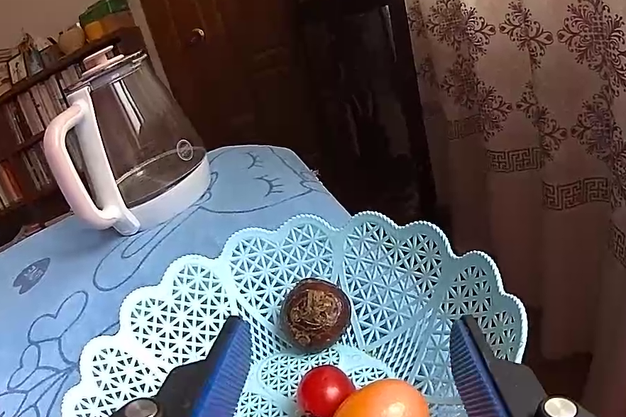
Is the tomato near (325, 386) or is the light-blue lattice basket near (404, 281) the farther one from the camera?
the light-blue lattice basket
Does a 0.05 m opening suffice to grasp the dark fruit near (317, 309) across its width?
yep
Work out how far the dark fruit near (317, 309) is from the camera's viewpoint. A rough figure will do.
0.23 m
